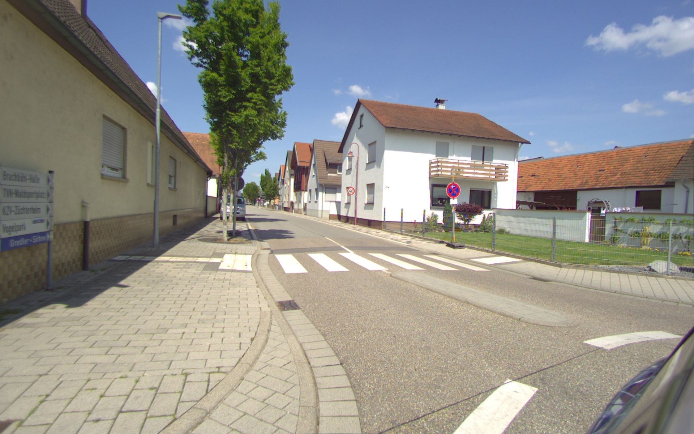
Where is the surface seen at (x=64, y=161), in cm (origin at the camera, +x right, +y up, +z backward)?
(-467, 84, -604)

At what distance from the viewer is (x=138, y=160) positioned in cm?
1029

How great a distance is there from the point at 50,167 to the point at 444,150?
70.0 ft

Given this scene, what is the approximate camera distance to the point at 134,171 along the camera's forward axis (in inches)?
390

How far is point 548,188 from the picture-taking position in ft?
93.9

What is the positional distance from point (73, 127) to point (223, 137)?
7155 mm

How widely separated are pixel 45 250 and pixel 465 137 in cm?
2290

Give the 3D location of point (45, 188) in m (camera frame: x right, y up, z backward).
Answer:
(-4.25, 0.33, -5.14)

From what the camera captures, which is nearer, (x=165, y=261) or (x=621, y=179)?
(x=165, y=261)

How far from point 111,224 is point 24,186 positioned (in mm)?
3686

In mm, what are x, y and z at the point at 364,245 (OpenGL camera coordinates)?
(841, -1193, -13714)

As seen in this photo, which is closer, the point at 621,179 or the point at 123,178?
the point at 123,178

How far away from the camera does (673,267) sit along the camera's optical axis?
28.3 feet

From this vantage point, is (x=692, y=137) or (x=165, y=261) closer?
(x=165, y=261)

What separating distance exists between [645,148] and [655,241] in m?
13.0

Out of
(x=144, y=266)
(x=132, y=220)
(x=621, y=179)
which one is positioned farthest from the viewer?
(x=621, y=179)

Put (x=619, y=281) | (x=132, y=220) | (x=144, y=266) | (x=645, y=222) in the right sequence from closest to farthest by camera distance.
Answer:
(x=144, y=266), (x=619, y=281), (x=132, y=220), (x=645, y=222)

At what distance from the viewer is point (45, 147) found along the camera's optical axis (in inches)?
213

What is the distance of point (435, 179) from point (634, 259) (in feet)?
43.9

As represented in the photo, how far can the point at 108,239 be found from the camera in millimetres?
7985

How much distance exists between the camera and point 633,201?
74.0ft

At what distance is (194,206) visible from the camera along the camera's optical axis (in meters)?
22.2

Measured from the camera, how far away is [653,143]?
23647 mm
